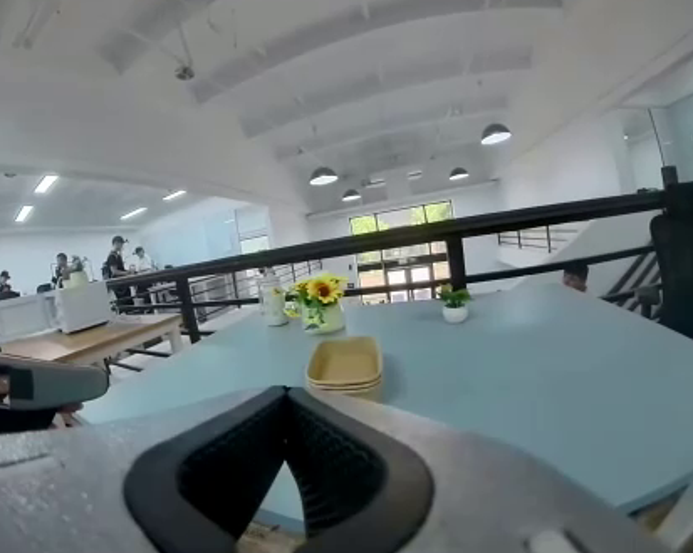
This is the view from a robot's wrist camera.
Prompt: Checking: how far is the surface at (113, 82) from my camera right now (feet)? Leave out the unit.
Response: 5.7

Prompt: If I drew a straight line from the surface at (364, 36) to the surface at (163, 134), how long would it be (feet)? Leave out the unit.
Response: 10.2

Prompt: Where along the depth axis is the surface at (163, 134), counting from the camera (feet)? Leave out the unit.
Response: 8.7

